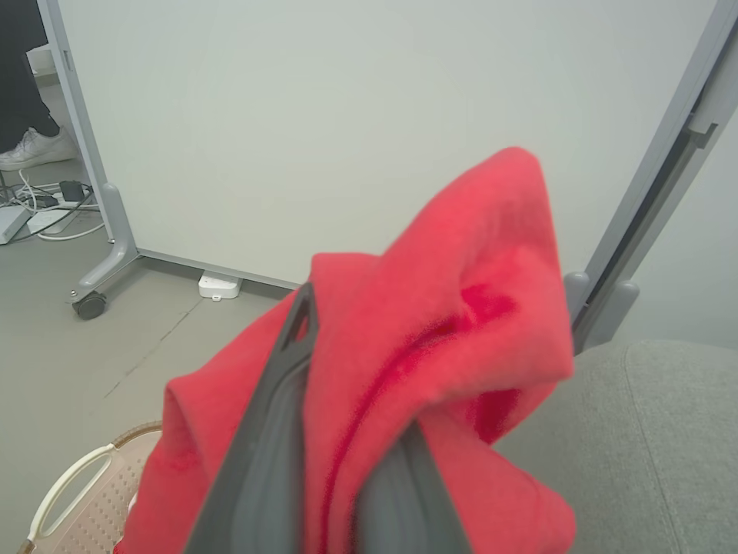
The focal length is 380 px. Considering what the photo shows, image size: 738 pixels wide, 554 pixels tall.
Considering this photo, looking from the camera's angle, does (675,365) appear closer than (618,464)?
No

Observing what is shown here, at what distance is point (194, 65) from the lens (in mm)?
591

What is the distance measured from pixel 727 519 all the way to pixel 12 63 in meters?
1.936

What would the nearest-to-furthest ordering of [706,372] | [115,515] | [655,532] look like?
[655,532], [706,372], [115,515]

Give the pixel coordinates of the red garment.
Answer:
(450, 308)

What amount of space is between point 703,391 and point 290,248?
25.45 inches

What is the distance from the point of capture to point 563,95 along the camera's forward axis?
0.524m

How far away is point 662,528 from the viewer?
25.8 centimetres

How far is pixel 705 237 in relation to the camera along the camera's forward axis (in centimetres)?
59.3

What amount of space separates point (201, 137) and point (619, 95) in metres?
0.658

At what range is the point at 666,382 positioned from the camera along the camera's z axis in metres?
0.350

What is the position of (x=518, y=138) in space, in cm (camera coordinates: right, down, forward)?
(21.7, -20.2, 56.6)

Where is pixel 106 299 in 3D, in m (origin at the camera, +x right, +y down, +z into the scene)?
(-0.612, 0.053, 0.817)

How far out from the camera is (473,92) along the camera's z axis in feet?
1.783

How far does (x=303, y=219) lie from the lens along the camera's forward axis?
725mm

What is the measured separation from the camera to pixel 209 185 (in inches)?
28.40

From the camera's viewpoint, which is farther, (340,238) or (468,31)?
(340,238)

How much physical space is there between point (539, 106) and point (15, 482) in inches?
37.11
